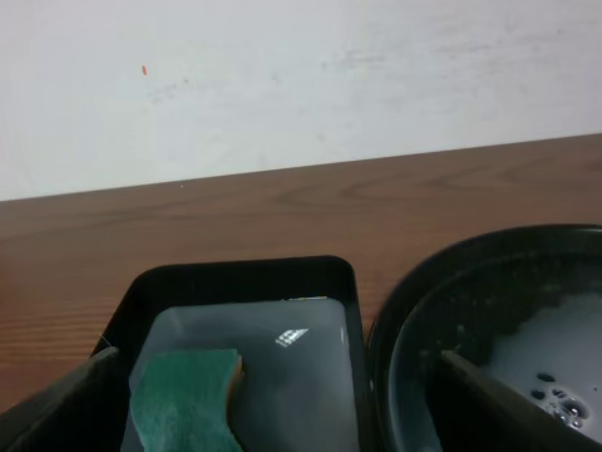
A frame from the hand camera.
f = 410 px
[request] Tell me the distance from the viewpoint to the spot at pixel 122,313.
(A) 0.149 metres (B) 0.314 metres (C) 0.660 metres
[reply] (B)
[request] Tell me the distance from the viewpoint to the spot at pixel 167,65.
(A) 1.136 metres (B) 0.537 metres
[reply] (B)
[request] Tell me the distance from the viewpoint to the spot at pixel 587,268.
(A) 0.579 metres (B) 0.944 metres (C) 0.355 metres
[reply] (C)
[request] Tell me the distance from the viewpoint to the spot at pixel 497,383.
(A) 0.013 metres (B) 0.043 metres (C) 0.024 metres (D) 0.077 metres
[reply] (D)
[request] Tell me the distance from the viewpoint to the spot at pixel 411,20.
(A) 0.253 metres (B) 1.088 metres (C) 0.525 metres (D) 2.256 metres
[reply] (C)
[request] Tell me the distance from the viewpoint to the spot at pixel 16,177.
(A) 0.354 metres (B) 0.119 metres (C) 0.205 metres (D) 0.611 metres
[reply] (D)
